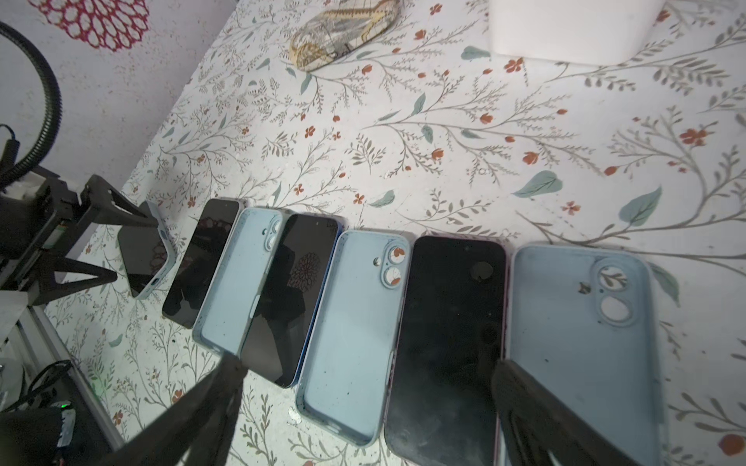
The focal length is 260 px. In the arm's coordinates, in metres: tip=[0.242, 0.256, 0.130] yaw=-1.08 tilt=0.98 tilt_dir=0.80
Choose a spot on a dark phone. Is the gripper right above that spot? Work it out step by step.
Dark phone: at (441, 414)
Spot straight below the gripper: (432, 367)
Error right in the picture ≈ 0.003 m
Error up in the picture ≈ -0.026 m
Picture right, in the arm's axes = (cos(yaw), sin(yaw)) = (cos(-1.08), sin(-1.08)) = (0.471, -0.882)
Picture up, in the arm's axes = (-sin(yaw), cos(yaw)) = (0.882, 0.471)
Move = error right × picture right + error up × picture up = 0.003 × (0.471, -0.882) + (-0.026) × (0.882, 0.471) = (-0.022, -0.015) m
Goal = tip + move = (0.242, 0.256) + (-0.022, -0.015) = (0.220, 0.241) m
Distance to move = √((-0.022)² + (-0.015)²) = 0.027 m
Lined up (within 0.02 m)? 0.027 ≥ 0.02, so no
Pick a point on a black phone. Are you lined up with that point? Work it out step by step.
Black phone: at (276, 342)
Spot straight below the gripper: (432, 367)
Error right in the picture ≈ -0.140 m
Error up in the picture ≈ 0.019 m
Picture right, in the arm's axes = (cos(yaw), sin(yaw)) = (cos(-1.08), sin(-1.08)) = (0.471, -0.882)
Picture up, in the arm's axes = (-sin(yaw), cos(yaw)) = (0.882, 0.471)
Move = error right × picture right + error up × picture up = -0.140 × (0.471, -0.882) + 0.019 × (0.882, 0.471) = (-0.049, 0.132) m
Goal = tip + move = (0.242, 0.256) + (-0.049, 0.132) = (0.193, 0.388) m
Distance to move = √((-0.049)² + 0.132²) = 0.141 m
Lined up (within 0.02 m)? 0.141 ≥ 0.02, so no
